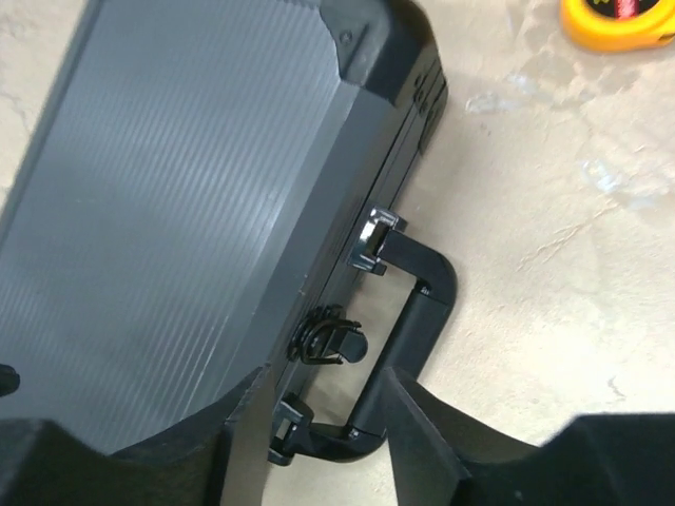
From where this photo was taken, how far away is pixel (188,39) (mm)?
~238 mm
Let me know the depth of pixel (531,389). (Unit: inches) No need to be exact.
~10 in
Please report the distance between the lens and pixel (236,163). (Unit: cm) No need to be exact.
~22 cm
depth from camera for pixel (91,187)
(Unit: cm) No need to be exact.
~25 cm
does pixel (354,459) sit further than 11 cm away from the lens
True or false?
true
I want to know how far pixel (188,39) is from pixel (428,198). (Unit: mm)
~164 mm
